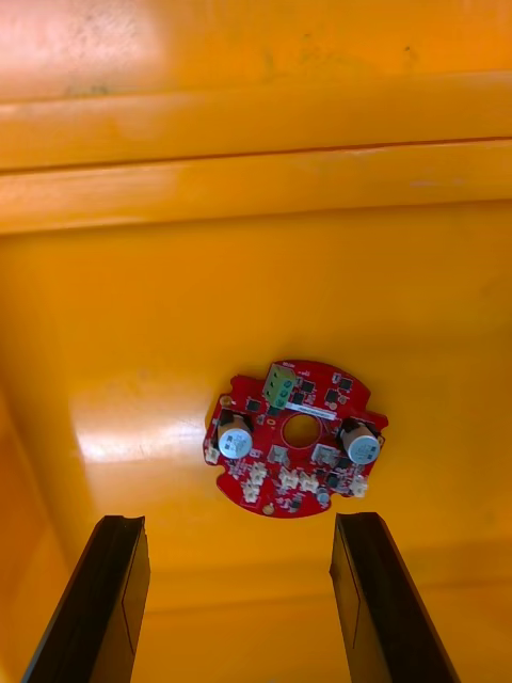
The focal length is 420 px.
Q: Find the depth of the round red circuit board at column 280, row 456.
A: 0.216 m
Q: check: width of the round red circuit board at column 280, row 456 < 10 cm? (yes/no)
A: yes
